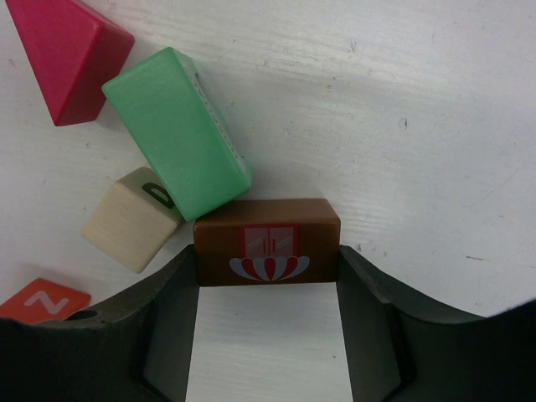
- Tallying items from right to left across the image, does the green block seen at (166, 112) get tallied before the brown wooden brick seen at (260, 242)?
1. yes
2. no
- 2
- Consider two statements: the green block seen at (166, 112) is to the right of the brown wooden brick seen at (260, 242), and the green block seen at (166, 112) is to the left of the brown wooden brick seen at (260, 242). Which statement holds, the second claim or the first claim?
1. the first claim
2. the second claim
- 2
